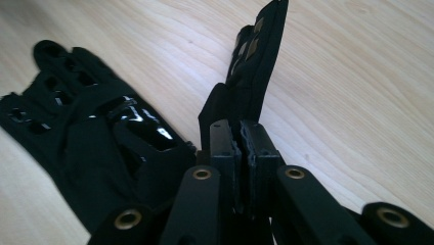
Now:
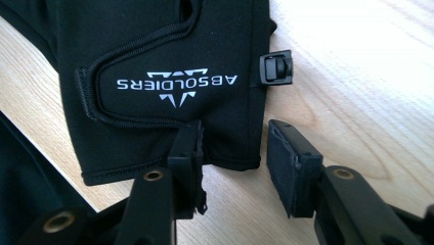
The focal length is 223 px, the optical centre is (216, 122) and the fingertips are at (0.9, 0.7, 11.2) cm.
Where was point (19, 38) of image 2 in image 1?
[23, 155]
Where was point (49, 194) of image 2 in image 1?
out of view
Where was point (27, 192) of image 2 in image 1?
out of view
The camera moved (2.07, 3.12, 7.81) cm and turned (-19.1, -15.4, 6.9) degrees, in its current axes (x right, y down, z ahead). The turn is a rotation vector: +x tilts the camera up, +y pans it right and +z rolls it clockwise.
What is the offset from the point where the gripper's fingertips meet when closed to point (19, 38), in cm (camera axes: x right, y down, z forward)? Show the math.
In image 1: (23, 155)
Lens distortion: small
With the camera's turn undone = (23, 155) rotated by (19.1, 15.4, -6.9) degrees = (111, 97)
Parallax in x = 111 - 19 = 92 px
Pixels from centre = 111 - 216 = -105 px
Depth = (focal length * move right - pixels from centre * move ahead) / parallax = (223 * 2.07 - (-105) * 7.81) / 92 = (461.61 - (-820.05)) / 92 = 1281.66 / 92 = 13.9 cm
Right of the camera = (x - centre x) * depth / focal length = (19 - 216) * 13.9 / 223 = -12.3 cm
Down from the camera = (y - centre y) * depth / focal length = (38 - 122) * 13.9 / 223 = -5.2 cm
Offset = (right, down, depth) - fingertips = (-12.3, -5.2, 13.9) - (0.9, 0.7, 11.2) = (-13.2, -5.9, 2.7) cm
Would the fingertips close on that exact spot? no
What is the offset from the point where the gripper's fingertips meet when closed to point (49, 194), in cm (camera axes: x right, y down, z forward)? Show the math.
In image 1: out of view, so can't triangulate
Depth by eye: about 16.2 cm
Right of the camera: about -12.3 cm
Down from the camera: about 5.3 cm
Offset = (right, down, depth) - fingertips = (-12.3, 5.3, 16.2) - (0.9, 0.7, 11.2) = (-13.2, 4.6, 5.0) cm
Would the fingertips close on that exact spot? no
